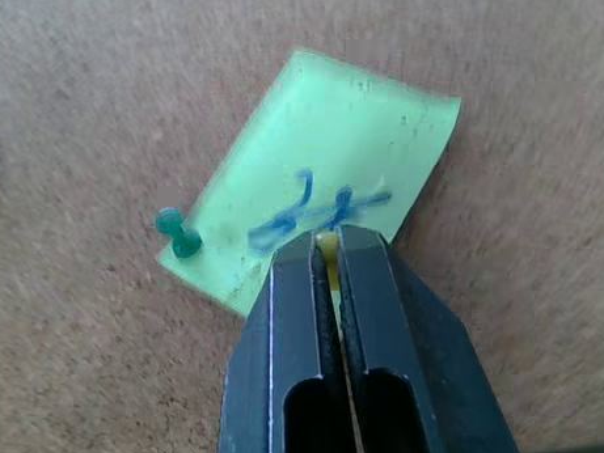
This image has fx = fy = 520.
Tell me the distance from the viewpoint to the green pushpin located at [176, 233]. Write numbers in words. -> Five inches.
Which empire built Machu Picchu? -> Machu Picchu was built by the Inca Empire.
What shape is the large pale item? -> roughly rectangular
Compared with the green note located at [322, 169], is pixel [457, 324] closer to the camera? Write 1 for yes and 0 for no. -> 1
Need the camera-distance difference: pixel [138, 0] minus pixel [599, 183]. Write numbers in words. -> Two inches.
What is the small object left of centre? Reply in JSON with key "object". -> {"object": "green pushpin"}
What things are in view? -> green note, green pushpin, dark gripper jaws, brown speckled surface
